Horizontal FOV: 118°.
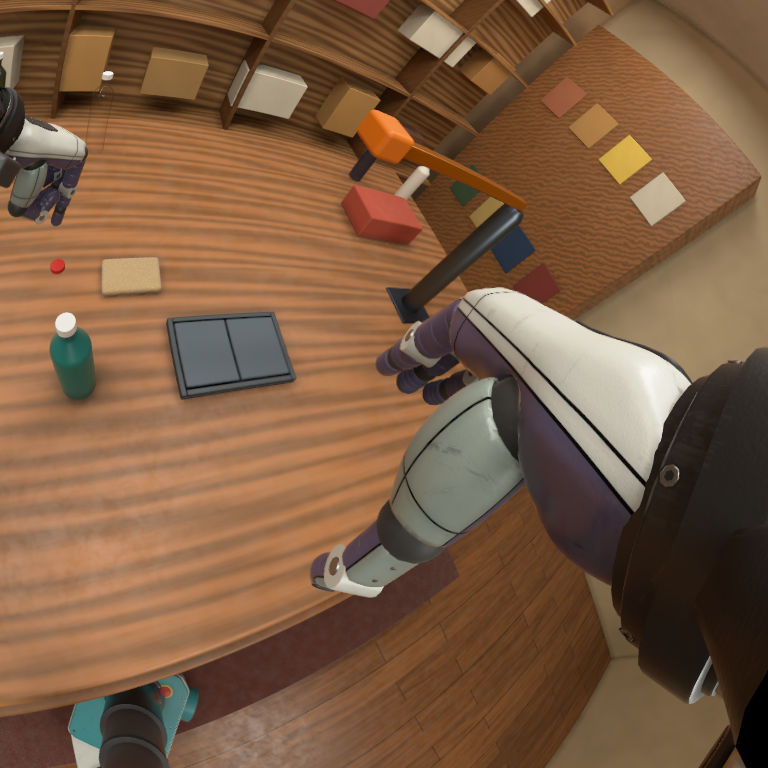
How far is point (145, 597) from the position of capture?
1.499 feet

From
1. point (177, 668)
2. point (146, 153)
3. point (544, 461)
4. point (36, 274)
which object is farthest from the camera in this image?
point (146, 153)

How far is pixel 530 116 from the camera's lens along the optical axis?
1.991 metres

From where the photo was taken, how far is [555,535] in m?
0.064

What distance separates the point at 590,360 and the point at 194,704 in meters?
1.439

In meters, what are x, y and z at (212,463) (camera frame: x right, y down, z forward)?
(-0.320, 0.148, 0.638)

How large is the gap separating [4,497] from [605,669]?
3.860 metres

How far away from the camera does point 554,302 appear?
7.151 feet

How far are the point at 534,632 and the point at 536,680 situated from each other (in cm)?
35.4

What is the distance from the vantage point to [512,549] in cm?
214.0

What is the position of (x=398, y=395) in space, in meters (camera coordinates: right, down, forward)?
(0.039, 0.031, 0.999)

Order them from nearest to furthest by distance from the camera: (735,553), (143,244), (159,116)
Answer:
(735,553), (143,244), (159,116)

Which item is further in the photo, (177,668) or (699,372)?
(699,372)

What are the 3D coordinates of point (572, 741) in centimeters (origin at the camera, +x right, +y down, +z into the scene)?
(134.9, 255.9, 154.5)

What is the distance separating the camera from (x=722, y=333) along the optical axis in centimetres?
163.6

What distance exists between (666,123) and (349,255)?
6.881 feet

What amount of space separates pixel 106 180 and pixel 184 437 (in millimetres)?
764

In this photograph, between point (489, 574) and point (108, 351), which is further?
point (489, 574)

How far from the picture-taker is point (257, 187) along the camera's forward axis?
1043 millimetres

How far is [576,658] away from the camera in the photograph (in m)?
2.031

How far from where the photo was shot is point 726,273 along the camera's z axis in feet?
5.083

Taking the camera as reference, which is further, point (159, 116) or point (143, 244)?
point (159, 116)

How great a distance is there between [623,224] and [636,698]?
3.324 metres
